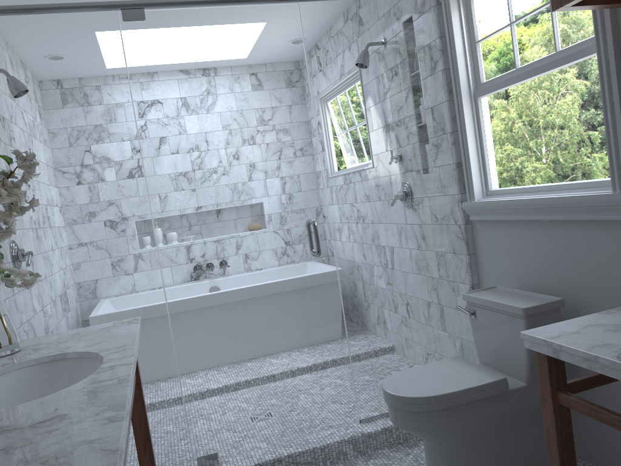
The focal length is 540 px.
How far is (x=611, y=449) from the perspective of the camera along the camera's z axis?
2133mm

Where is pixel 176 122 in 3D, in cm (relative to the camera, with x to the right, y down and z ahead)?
(-175, -143, 699)

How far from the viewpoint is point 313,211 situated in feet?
22.7

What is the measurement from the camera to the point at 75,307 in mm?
6019

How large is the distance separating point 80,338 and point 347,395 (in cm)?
320

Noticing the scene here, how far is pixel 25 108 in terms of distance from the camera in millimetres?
6292

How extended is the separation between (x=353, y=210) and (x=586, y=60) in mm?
9477

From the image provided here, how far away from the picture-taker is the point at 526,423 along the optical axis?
7.24 feet

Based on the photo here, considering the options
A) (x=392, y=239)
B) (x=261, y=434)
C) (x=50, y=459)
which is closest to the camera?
(x=50, y=459)

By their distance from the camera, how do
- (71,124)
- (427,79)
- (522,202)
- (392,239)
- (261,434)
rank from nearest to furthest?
(522,202), (261,434), (392,239), (427,79), (71,124)

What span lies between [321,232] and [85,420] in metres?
5.77

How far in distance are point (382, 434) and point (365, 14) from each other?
18.7 ft

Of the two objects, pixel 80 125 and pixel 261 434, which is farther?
pixel 80 125

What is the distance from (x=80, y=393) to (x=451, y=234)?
4599mm

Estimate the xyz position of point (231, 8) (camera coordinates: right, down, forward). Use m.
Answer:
(-0.96, -2.74, 6.58)

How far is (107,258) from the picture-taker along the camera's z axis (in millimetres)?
6313

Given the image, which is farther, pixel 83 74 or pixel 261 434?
pixel 83 74

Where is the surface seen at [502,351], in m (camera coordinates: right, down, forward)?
(0.81, 0.50, 2.28)

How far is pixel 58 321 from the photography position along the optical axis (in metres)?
5.36

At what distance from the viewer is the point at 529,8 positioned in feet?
44.5

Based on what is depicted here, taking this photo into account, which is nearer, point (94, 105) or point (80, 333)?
point (80, 333)

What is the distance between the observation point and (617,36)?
180cm

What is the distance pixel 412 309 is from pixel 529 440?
3306 millimetres
